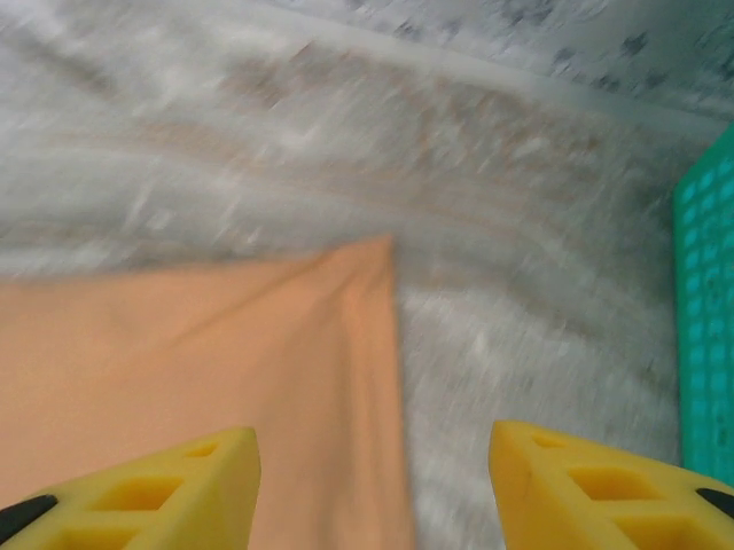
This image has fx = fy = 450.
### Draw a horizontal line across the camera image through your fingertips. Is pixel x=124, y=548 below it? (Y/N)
Y.

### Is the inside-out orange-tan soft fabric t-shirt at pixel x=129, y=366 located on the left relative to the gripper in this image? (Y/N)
Y.

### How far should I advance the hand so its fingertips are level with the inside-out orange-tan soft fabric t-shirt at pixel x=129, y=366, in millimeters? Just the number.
80

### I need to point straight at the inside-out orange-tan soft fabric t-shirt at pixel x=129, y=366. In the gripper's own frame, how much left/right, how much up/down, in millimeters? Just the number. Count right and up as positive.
[-99, -39]

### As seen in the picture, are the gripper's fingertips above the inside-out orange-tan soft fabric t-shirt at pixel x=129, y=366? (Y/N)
N.

